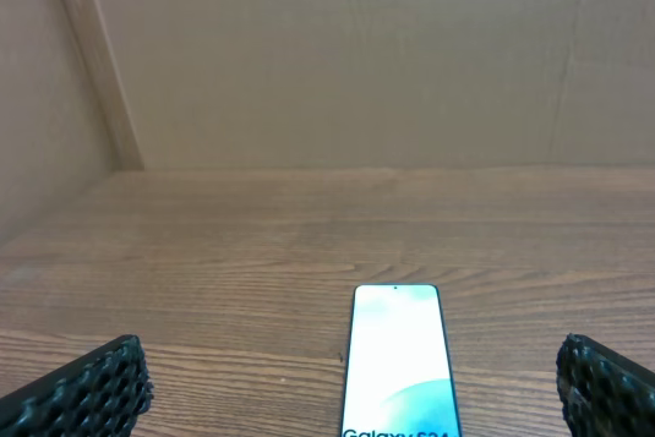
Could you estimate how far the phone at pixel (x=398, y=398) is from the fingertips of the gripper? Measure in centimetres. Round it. 19
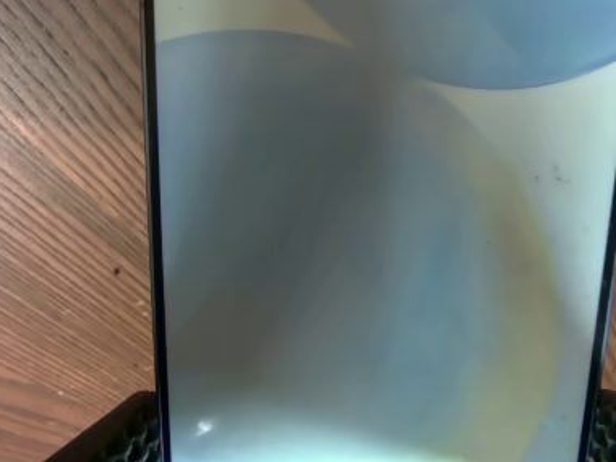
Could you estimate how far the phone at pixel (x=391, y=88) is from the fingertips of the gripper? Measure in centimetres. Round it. 6
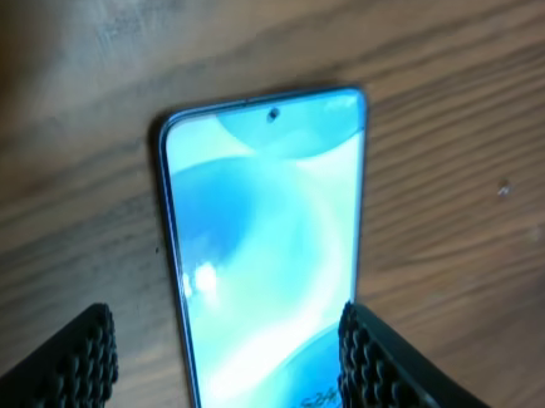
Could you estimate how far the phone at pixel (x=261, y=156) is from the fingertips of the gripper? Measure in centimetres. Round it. 6
